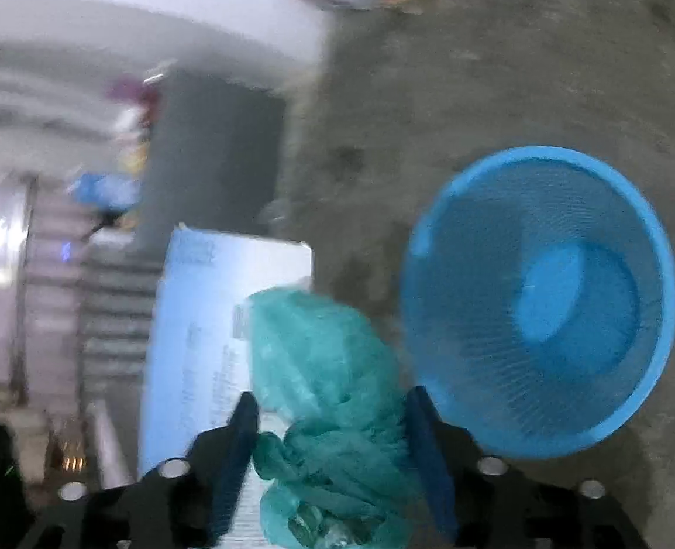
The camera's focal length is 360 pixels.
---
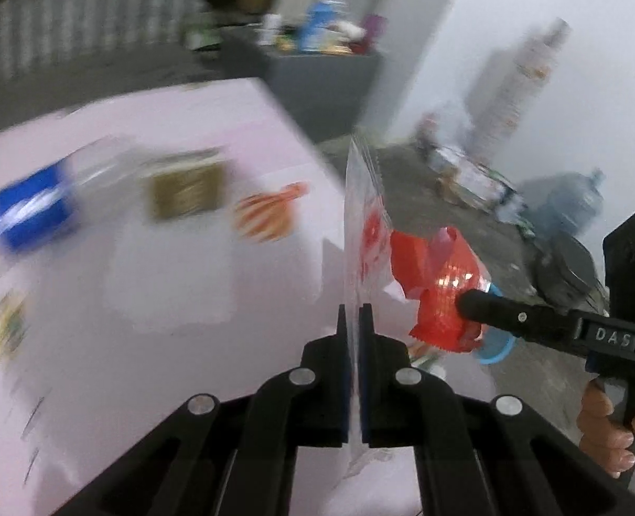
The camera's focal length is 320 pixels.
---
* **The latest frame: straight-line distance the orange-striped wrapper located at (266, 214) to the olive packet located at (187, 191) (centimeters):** 8
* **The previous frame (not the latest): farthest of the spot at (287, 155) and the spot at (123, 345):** spot at (123, 345)
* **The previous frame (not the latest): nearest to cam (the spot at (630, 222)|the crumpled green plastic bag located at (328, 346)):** crumpled green plastic bag located at (328, 346)
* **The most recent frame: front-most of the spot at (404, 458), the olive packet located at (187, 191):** spot at (404, 458)
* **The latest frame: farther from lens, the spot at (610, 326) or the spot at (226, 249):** spot at (226, 249)
